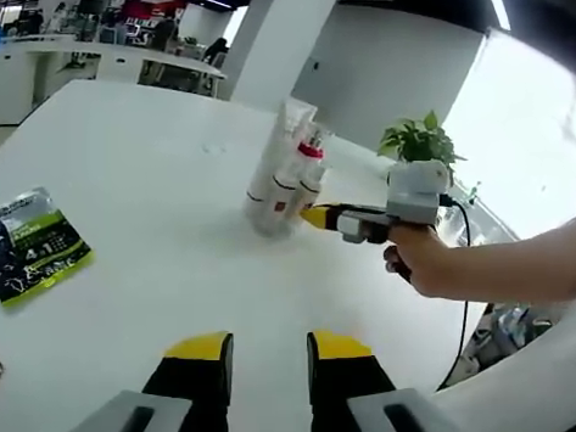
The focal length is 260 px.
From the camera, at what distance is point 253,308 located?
0.844 ft

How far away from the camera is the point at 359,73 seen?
2.78 m

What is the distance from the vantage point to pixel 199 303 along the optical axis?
231mm

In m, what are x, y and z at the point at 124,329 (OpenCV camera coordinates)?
(-0.136, 0.097, 0.170)

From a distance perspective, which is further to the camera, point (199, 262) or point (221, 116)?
point (221, 116)

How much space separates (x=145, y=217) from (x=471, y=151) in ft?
8.52

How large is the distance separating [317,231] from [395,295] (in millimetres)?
174

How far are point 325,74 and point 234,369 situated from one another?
12.043 feet

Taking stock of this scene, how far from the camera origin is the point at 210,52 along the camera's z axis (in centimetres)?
367.1

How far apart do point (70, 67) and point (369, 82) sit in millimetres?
5344

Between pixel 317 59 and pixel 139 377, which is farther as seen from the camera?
pixel 317 59

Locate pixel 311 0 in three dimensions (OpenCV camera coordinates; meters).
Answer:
(0.319, -2.373, 2.096)

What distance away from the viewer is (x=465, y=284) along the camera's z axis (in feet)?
0.74

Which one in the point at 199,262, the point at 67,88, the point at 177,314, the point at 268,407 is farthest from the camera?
the point at 67,88

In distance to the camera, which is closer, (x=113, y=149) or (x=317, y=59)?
(x=113, y=149)

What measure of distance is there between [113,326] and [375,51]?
346.0cm

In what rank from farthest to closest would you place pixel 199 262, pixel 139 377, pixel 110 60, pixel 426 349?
pixel 110 60 → pixel 426 349 → pixel 199 262 → pixel 139 377

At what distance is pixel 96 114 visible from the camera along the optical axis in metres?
0.45

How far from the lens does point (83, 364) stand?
0.408 ft

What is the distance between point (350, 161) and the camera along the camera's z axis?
1.04m

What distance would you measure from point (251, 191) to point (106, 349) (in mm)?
282

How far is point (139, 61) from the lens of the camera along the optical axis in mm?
1584

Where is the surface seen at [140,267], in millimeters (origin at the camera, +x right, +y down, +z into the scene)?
(-150, 53, 229)
